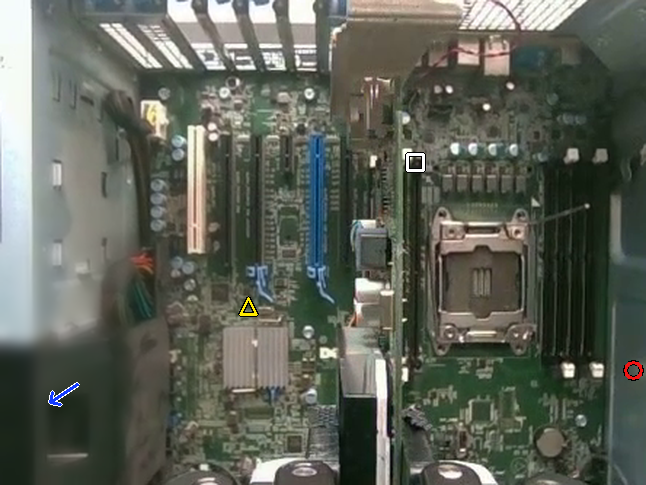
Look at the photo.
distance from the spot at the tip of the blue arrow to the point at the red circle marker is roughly 0.346 m
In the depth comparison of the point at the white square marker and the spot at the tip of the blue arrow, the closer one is the spot at the tip of the blue arrow.
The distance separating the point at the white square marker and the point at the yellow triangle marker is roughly 0.152 m.
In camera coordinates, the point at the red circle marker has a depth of 0.368 m.
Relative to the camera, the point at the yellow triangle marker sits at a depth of 0.399 m.
